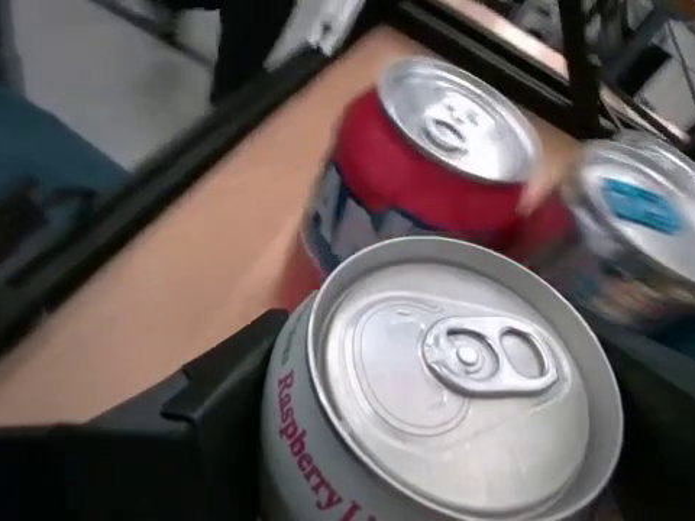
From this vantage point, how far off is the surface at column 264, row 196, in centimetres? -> Looks like 27.2 cm.
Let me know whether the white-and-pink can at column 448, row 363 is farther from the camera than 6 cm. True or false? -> true
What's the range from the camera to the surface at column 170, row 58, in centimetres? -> Depth: 143.5 cm.
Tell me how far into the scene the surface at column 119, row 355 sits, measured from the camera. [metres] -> Somewhere near 0.189 m.
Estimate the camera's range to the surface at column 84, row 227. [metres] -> The depth is 0.216 m.
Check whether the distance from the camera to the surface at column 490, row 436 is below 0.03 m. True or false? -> false
